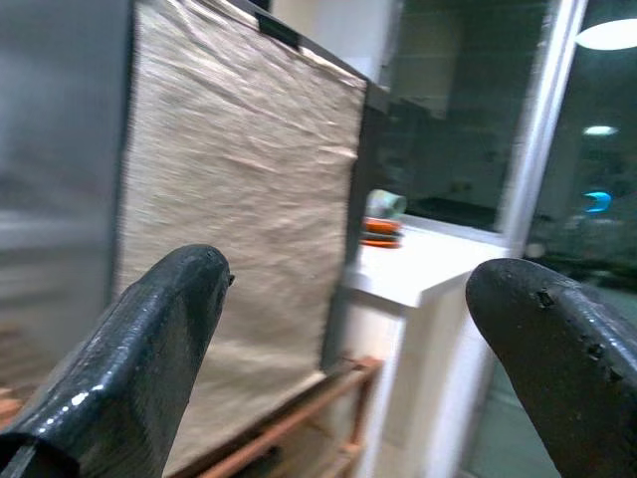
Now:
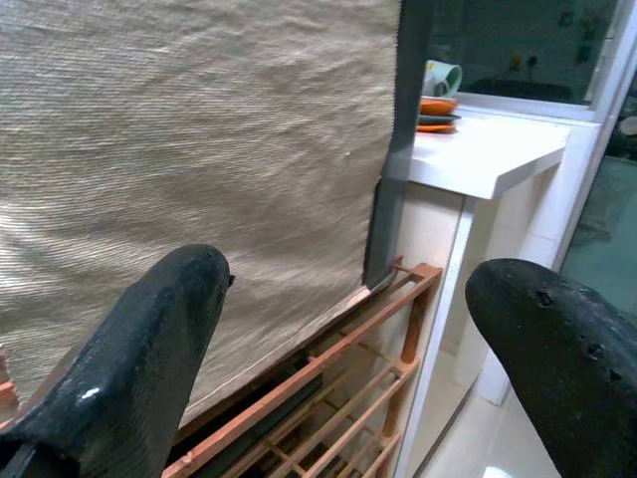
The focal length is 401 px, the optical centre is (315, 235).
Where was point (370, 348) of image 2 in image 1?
[324, 430]
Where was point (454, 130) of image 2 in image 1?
[398, 245]
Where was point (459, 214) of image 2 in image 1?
[396, 317]
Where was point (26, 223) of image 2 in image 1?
hidden
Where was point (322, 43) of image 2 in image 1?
[299, 212]
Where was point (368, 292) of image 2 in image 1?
[324, 376]
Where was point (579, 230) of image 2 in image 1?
hidden
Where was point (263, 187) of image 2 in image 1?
[257, 299]
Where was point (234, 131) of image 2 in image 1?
[244, 266]
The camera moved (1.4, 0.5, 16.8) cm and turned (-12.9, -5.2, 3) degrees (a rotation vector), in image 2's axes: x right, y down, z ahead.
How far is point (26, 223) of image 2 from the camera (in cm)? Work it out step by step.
In image 1: hidden, so can't triangulate
Depth by eye ≈ 18.9 cm
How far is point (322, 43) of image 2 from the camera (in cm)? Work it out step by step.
In image 1: (299, 212)
Lens distortion: small
Without the rotation = (299, 212) rotated by (12.9, 5.2, -3) degrees = (332, 119)
Disparity in y = 119 - 43 = 76 px
Pixels from centre = 119 - 235 = -116 px
Depth = (focal length · move down - pixels from centre · move ahead) / disparity = (401 · 0.5 - (-116) · 16.8) / 76 = (200.5 - (-1948.8)) / 76 = 2149.3 / 76 = 28.3 cm
